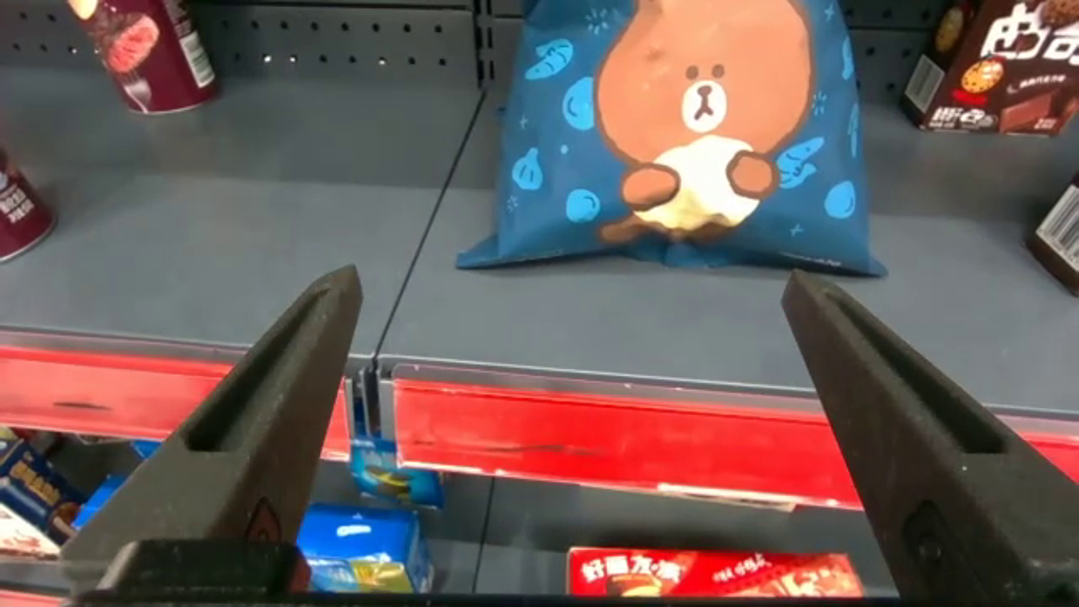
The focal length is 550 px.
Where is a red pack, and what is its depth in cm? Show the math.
Pixel: (612, 572)
Edges: (569, 572), (853, 572)
Apparent size = 853 - 569 = 284 px
Actual size: about 23.6 cm
Distance = focal length * actual size / apparent size = 550 * 23.6 / 284 = 45.7 cm
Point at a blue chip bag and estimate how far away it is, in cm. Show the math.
Pixel: (683, 137)
Edges: (503, 131), (859, 137)
Apparent size = sqrt((859 - 503)^2 + (137 - 131)^2) = 356 px
Actual size: about 15.5 cm
Distance = focal length * actual size / apparent size = 550 * 15.5 / 356 = 23.9 cm
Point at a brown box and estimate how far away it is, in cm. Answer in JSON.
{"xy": [995, 78], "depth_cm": 35.3}
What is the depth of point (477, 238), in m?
0.295
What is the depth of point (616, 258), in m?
0.282
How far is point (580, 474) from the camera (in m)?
0.235
